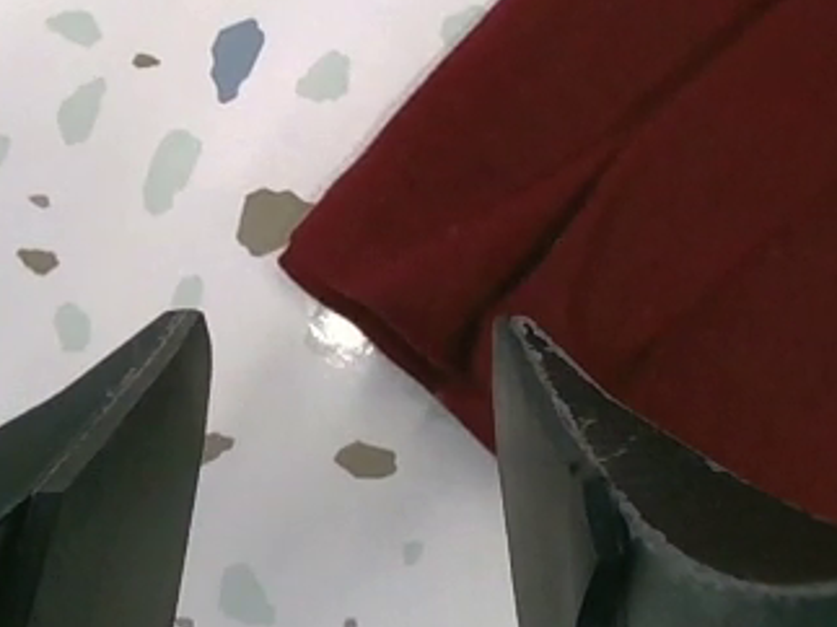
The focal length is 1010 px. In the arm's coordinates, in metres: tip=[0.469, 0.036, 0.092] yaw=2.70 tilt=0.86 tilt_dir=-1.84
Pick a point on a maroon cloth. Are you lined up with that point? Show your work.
Maroon cloth: at (827, 136)
Where the gripper would land if lowered straight down: (421, 285)
Gap right in the picture ≈ 0.083 m
Gap up in the picture ≈ 0.032 m
Picture right, in the arm's axes = (cos(yaw), sin(yaw)) = (cos(2.70), sin(2.70)) = (-0.904, 0.427)
Picture up, in the arm's axes = (-sin(yaw), cos(yaw)) = (-0.427, -0.904)
Move = gap right × picture right + gap up × picture up = 0.083 × (-0.904, 0.427) + 0.032 × (-0.427, -0.904) = (-0.089, 0.007) m
Target = tip + move = (0.469, 0.036) + (-0.089, 0.007) = (0.380, 0.043) m
Length of the move = √((-0.089)² + 0.007²) = 0.089 m
Lined up (within 0.02 m)? 0.089 ≥ 0.02, so no
